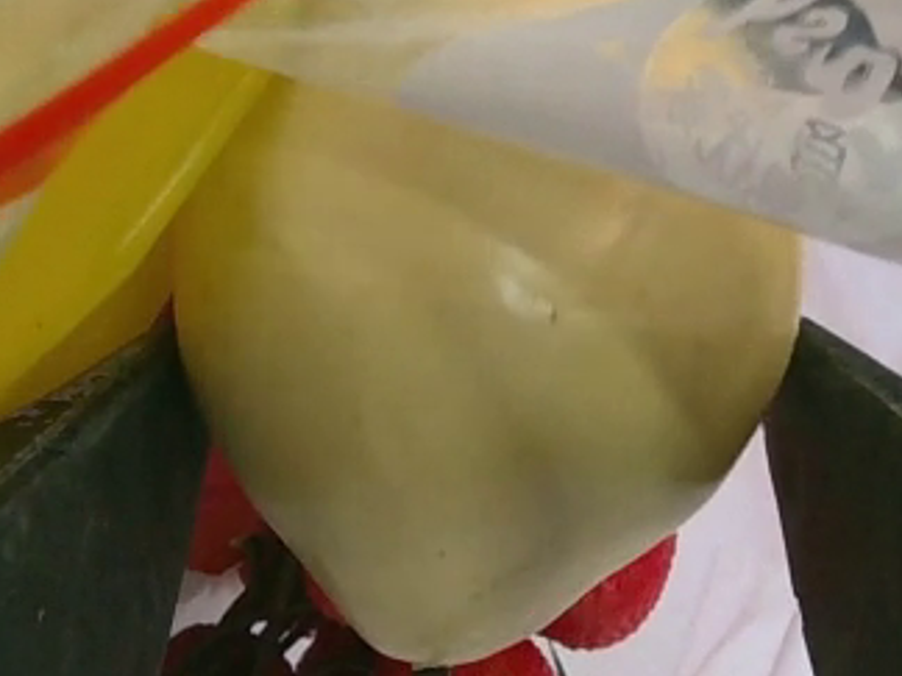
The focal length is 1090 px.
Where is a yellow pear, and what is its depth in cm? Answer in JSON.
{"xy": [432, 326], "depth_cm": 11.4}
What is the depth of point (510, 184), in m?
0.116
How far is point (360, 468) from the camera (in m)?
0.120
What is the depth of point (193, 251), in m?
0.120
